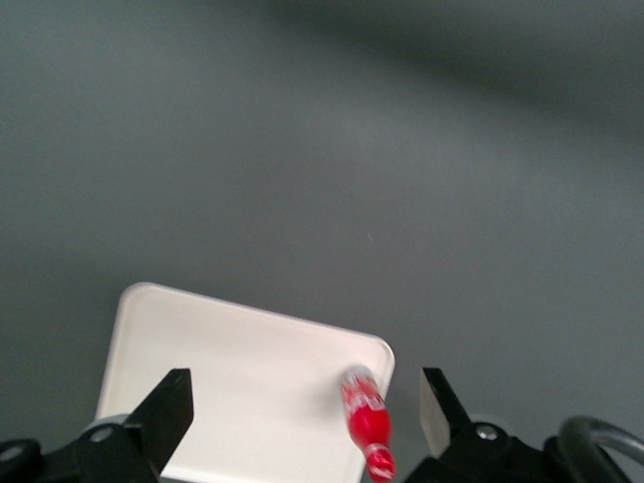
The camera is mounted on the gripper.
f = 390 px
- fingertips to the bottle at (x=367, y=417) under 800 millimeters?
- yes
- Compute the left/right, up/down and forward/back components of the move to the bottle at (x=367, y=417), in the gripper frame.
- right by 56 millimeters, down by 187 millimeters, forward by 273 millimeters
